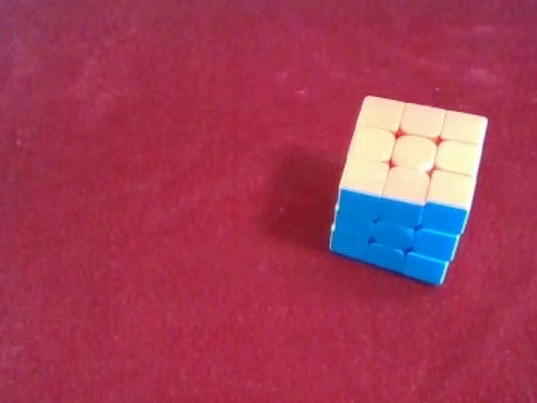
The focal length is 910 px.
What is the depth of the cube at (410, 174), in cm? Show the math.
Actual size ≈ 7.7 cm
Endpoints: (388, 269), (426, 107)
Size in the image = √((426 - 388)² + (269 - 107)²) = 166 px
Depth = focal length · actual size / size in the image = 910 · 7.7 / 166 = 42.2 cm
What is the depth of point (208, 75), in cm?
50.6
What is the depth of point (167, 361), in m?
0.409
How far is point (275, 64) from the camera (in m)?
0.510
